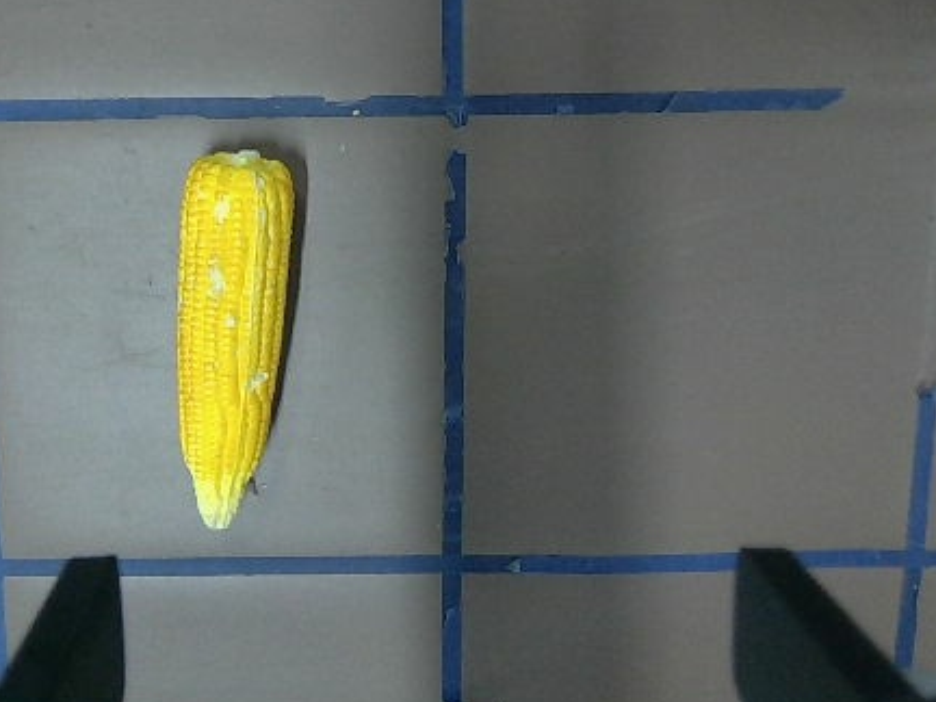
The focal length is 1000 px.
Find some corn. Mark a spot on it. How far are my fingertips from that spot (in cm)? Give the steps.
Where the fingertips would meet: pixel (419, 575), depth ≈ 16.0 cm
Corn: pixel (237, 202), depth ≈ 45.6 cm
Forward = object depth − fingertip depth = 45.6 − 16.0 = 29.6 cm
Right of the fingertips ≈ -6.1 cm
Down from the fingertips ≈ -6.2 cm
Distance = √(forward² + right² + down²) = √(29.6² + (-6.1)² + (-6.2)²) = 30.9 cm
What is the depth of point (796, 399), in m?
0.507
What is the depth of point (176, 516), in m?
0.521
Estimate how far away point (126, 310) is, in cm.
50.2
